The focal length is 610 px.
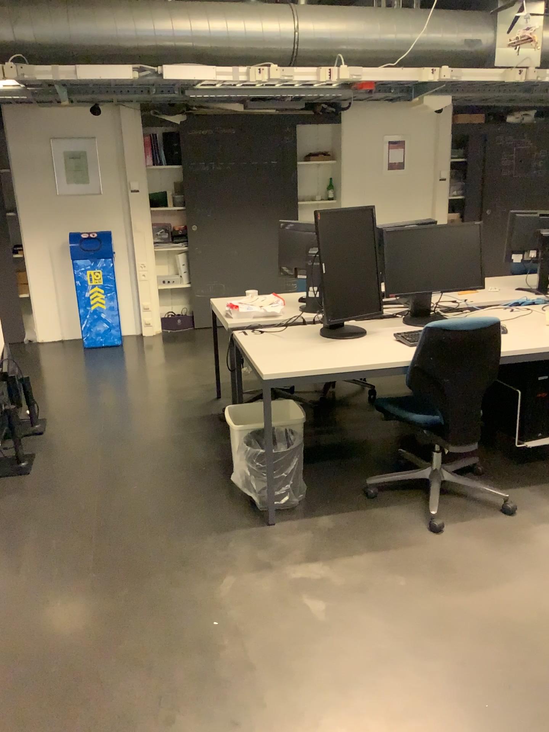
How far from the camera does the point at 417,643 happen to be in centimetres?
204

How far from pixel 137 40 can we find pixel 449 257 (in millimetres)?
2552

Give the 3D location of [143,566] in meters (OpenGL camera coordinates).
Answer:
(-0.54, -0.86, -2.50)

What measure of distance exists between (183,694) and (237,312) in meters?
2.09

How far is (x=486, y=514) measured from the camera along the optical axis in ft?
9.16

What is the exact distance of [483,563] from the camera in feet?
8.00

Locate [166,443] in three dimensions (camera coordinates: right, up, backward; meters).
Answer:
(-0.65, -0.51, -3.66)

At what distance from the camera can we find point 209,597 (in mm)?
2297

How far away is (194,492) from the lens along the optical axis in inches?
121

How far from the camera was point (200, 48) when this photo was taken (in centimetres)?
415

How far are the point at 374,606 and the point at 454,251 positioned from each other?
190cm

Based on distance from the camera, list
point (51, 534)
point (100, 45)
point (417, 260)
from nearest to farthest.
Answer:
point (51, 534), point (417, 260), point (100, 45)

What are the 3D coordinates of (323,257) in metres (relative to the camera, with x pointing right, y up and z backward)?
(0.24, 0.48, -2.92)

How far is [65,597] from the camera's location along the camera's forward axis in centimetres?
232

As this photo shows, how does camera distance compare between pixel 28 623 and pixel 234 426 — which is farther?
pixel 234 426

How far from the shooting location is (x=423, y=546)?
2.57 m

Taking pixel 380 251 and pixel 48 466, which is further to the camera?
pixel 48 466

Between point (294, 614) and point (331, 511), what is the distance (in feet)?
2.44

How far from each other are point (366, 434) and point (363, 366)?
114 cm

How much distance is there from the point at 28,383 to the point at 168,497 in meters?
1.88

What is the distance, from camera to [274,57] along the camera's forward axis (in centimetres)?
427

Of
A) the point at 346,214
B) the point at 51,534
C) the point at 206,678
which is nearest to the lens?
the point at 206,678
